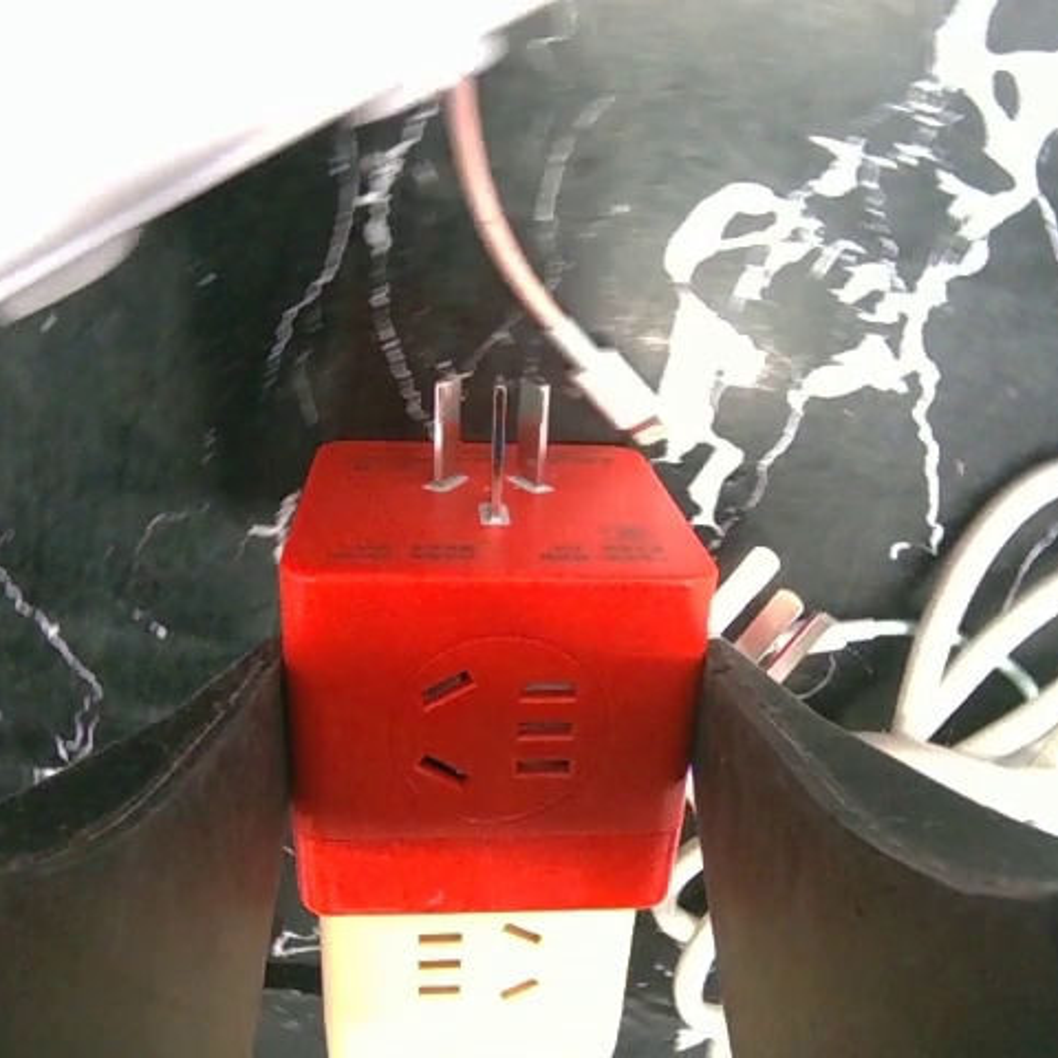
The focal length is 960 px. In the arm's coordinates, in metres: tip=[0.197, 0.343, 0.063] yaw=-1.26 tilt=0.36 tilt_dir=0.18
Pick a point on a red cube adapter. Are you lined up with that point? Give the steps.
Red cube adapter: pixel (488, 640)
Going straight down, the gripper lands at: (498, 660)
Error right in the picture ≈ -0.002 m
Error up in the picture ≈ 0.014 m
Picture right, in the arm's axes = (cos(yaw), sin(yaw)) = (cos(-1.26), sin(-1.26)) = (0.306, -0.952)
Picture up, in the arm's axes = (-sin(yaw), cos(yaw)) = (0.952, 0.306)
Move = error right · picture right + error up · picture up = -0.002 · (0.306, -0.952) + 0.014 · (0.952, 0.306) = (0.013, 0.006) m
New position = tip + move = (0.197, 0.343) + (0.013, 0.006) = (0.210, 0.349) m
Distance to move = √(0.013² + 0.006²) = 0.014 m
Lined up (within 0.02 m)? 0.014 < 0.02, so yes
